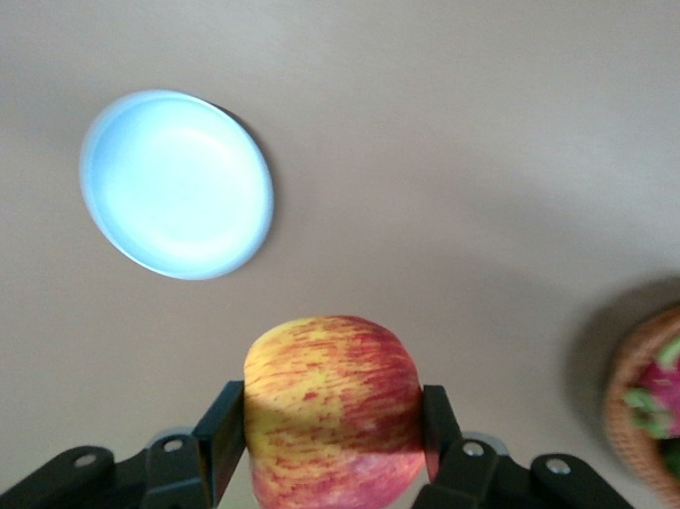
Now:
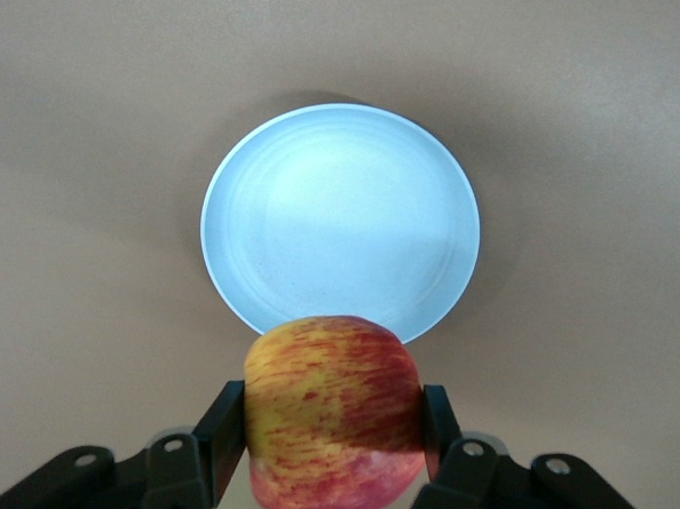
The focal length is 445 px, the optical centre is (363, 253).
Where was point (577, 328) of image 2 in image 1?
[368, 274]
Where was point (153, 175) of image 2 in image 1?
[63, 140]
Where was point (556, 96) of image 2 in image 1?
[322, 97]
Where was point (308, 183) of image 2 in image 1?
[162, 150]
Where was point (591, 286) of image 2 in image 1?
[372, 239]
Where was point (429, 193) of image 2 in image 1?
[242, 160]
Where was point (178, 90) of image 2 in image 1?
[79, 84]
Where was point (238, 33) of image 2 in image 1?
[116, 50]
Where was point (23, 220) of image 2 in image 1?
out of view
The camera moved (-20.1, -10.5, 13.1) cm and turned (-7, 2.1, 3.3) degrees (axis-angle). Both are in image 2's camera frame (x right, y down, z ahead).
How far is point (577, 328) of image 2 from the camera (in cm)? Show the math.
Match in image 1: (368, 274)
Lens distortion: small
With the camera's turn undone = (368, 274) rotated by (7, -2.1, -3.3) degrees = (351, 220)
Disparity in x = 351 - 577 = -226 px
Pixels from centre = 351 - 363 = -12 px
Depth = (focal length * move right - pixels from centre * move ahead) / disparity = (445 * (-20.1) - (-12) * 13.1) / (-226) = (-8944.5 - (-157.2)) / (-226) = -8787.3 / (-226) = 38.9 cm
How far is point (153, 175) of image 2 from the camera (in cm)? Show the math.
Match in image 1: (63, 140)
Lens distortion: small
With the camera's turn undone = (63, 140) rotated by (7, -2.1, -3.3) degrees = (18, 96)
Disparity in x = 18 - 153 = -135 px
Pixels from centre = 18 - 363 = -345 px
Depth = (focal length * move right - pixels from centre * move ahead) / disparity = (445 * (-20.1) - (-345) * 13.1) / (-135) = (-8944.5 - (-4519.5)) / (-135) = -4425 / (-135) = 32.8 cm
